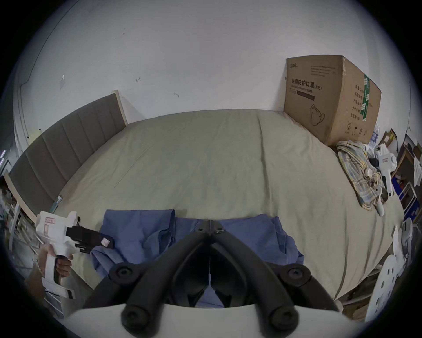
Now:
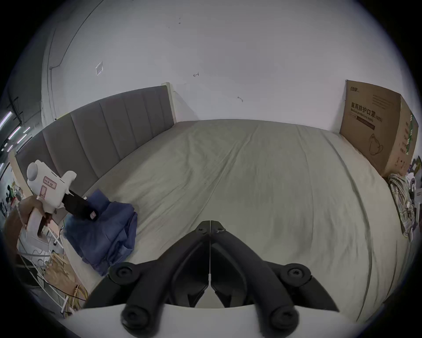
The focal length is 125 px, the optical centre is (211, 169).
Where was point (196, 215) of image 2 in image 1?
[112, 190]
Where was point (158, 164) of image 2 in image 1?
[102, 162]
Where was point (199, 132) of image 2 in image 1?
[139, 131]
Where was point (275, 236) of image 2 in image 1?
[149, 199]
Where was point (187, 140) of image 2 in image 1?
[127, 140]
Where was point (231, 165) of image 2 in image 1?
[145, 154]
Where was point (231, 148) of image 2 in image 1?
[153, 140]
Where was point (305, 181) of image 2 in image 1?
[198, 157]
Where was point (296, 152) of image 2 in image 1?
[207, 134]
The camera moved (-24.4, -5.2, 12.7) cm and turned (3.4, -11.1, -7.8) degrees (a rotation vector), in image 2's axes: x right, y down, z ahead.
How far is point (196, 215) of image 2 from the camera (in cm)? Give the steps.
Match in image 1: (112, 190)
Lens distortion: too large to triangulate
Estimated depth ≈ 27.0 cm
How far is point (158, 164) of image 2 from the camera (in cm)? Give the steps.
Match in image 1: (102, 162)
Lens distortion: too large to triangulate
Estimated depth ≈ 46.7 cm
